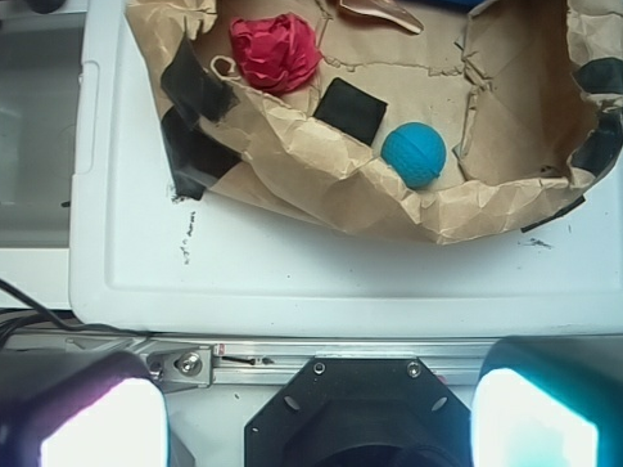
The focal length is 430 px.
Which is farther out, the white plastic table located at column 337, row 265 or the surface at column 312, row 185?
white plastic table located at column 337, row 265

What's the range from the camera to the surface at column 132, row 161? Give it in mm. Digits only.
296

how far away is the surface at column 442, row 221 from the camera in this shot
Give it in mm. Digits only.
192

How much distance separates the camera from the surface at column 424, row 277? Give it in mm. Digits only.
289

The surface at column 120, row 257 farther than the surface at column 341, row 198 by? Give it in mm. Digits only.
95

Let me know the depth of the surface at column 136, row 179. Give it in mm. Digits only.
295

